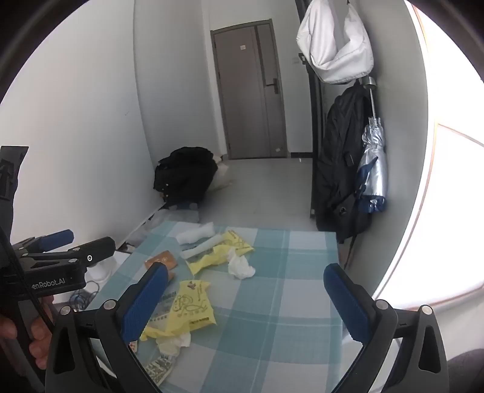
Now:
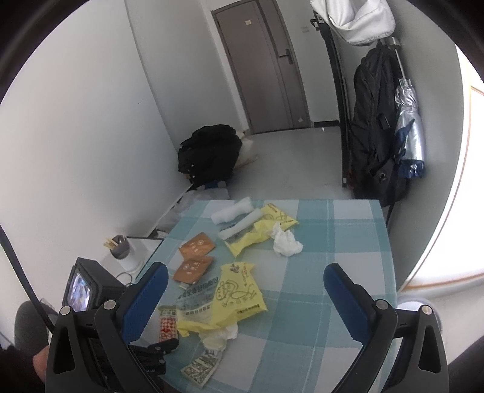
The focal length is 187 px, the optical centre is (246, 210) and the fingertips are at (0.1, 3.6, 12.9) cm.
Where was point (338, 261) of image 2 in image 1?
[287, 286]
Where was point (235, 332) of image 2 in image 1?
[188, 341]
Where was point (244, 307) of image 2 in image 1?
[195, 318]
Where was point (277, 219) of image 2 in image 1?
[235, 245]
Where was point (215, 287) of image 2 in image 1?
[173, 299]
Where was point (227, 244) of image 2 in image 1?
[188, 263]
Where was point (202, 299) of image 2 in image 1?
[160, 310]
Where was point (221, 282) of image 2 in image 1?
[178, 296]
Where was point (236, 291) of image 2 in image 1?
[190, 304]
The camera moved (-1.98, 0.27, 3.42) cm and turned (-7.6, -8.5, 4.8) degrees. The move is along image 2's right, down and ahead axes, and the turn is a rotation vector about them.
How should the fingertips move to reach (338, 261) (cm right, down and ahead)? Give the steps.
In image 1: (287, 286)
Lens distortion: too large to triangulate
Depth ≈ 24.0 cm
Right of the camera ≈ 13.3 cm
Down from the camera ≈ 7.4 cm
Offset = (right, down, depth) - fingertips = (13.3, 7.4, 24.0) - (0.1, 3.6, 12.9) = (13.2, 3.8, 11.1) cm
Between the fingers? no
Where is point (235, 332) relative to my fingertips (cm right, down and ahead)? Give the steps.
In image 1: (188, 341)
Lens distortion: too large to triangulate
Depth ≈ 19.7 cm
Right of the camera ≈ -1.4 cm
Down from the camera ≈ 15.3 cm
Offset = (right, down, depth) - fingertips = (-1.4, 15.3, 19.7) - (0.1, 3.6, 12.9) = (-1.5, 11.7, 6.8) cm
Between the fingers? no
